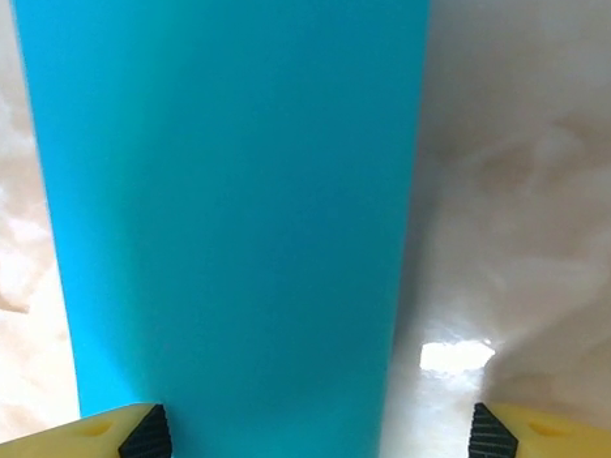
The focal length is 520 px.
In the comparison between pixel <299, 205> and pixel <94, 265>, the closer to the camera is pixel <299, 205>.
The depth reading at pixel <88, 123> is 11.2 centimetres.
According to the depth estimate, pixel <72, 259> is 13.0 centimetres from the camera.
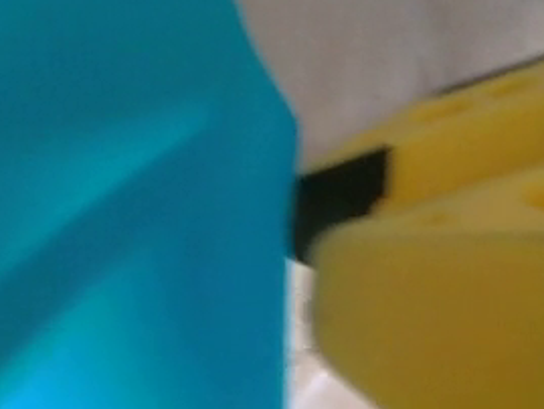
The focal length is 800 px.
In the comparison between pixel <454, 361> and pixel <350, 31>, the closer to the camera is pixel <454, 361>.
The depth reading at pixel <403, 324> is 8.3 centimetres.
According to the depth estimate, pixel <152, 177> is 13.2 centimetres from the camera.
